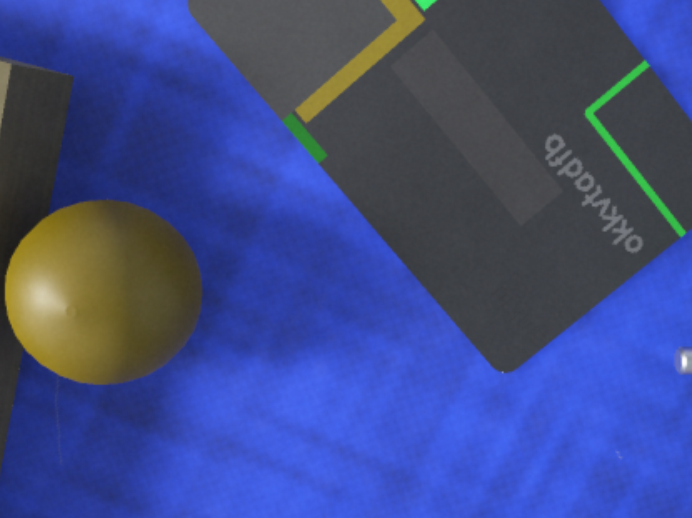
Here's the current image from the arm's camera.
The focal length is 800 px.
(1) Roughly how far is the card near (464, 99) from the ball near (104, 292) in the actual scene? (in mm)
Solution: 66 mm
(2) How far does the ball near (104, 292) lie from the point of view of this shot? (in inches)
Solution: 4.6 in
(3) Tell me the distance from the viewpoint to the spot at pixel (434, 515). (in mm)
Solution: 149 mm
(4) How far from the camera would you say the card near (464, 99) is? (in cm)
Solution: 13.7 cm
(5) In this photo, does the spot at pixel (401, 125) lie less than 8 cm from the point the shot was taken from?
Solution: no
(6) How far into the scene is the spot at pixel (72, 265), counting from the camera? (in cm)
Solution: 11.8 cm
